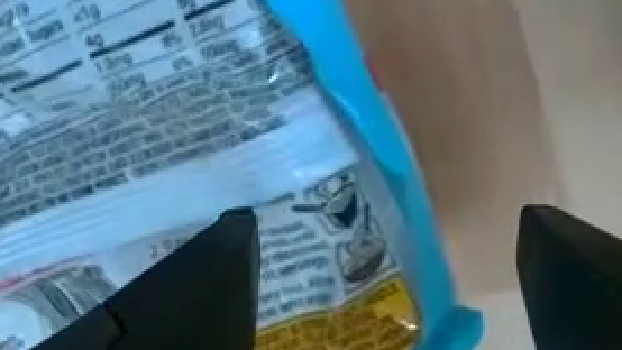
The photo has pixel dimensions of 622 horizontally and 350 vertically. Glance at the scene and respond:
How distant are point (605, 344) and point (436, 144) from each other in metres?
0.064

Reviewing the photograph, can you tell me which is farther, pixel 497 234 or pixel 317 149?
pixel 497 234

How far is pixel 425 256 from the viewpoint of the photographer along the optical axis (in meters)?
0.120

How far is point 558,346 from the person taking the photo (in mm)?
103

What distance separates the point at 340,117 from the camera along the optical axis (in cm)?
11.3

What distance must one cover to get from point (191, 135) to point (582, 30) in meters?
0.070

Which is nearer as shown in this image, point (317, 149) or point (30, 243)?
point (317, 149)

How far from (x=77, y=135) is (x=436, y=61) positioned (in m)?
0.067

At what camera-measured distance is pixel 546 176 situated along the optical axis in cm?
13.9

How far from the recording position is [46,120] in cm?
13.1

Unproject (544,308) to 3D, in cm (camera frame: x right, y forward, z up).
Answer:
(3.4, 10.6, -1.9)

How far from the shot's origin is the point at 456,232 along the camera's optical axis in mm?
151

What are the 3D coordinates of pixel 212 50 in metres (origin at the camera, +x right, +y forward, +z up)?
(-0.015, 0.115, 0.020)

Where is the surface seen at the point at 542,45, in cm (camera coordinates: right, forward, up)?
(4.2, 13.0, 2.3)

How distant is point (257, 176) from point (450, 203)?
4.8cm

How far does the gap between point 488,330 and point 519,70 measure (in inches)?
2.25

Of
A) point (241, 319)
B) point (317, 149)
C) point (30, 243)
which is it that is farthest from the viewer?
point (30, 243)

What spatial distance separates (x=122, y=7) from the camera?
0.388 feet

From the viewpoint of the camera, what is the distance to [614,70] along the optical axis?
5.00 inches

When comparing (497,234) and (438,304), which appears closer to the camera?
(438,304)

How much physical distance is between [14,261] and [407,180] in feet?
0.257

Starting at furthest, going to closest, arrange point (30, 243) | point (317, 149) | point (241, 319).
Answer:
point (30, 243), point (317, 149), point (241, 319)

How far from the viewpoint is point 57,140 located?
13.1 cm
